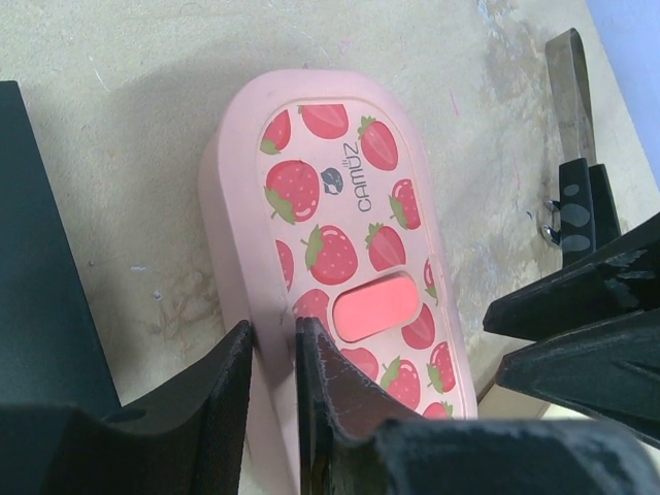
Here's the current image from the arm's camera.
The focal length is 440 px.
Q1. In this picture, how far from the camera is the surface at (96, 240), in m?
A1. 0.167

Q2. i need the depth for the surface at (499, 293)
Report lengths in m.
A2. 0.304

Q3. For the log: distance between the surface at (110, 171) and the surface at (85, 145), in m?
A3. 0.013

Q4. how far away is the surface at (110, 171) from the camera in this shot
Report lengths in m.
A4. 0.172

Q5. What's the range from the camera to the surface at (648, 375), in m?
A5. 0.145

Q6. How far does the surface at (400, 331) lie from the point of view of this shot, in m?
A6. 0.181

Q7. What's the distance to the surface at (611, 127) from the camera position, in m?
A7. 0.418

